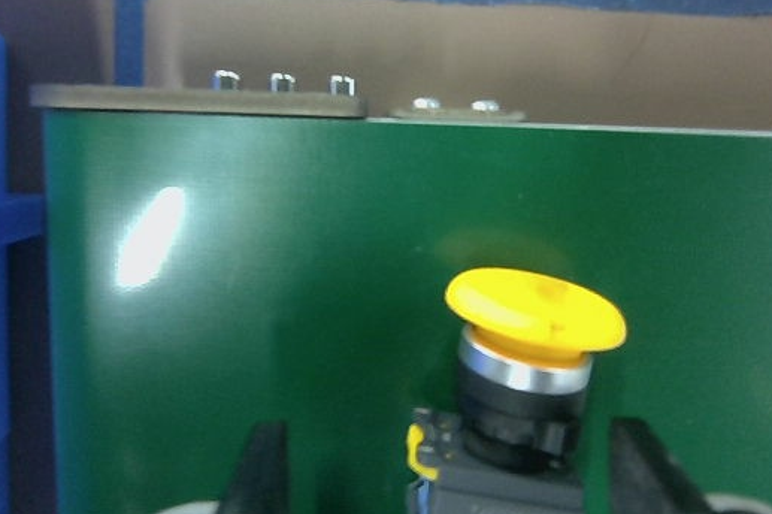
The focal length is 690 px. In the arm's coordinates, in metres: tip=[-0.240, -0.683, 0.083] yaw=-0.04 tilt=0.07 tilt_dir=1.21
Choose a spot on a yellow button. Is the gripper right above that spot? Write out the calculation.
Yellow button: pixel (538, 319)
Going straight down, the gripper lands at: (444, 449)
Error right in the picture ≈ 0.021 m
Error up in the picture ≈ 0.032 m
Picture right, in the arm's axes = (cos(yaw), sin(yaw)) = (cos(-0.04), sin(-0.04)) = (0.999, -0.040)
Picture up, in the arm's axes = (-sin(yaw), cos(yaw)) = (0.040, 0.999)
Move = error right · picture right + error up · picture up = 0.021 · (0.999, -0.040) + 0.032 · (0.040, 0.999) = (0.022, 0.031) m
New position = tip + move = (-0.240, -0.683) + (0.022, 0.031) = (-0.218, -0.652) m
Length of the move = √(0.022² + 0.031²) = 0.038 m
Lined up (within 0.02 m)? 0.038 ≥ 0.02, so no
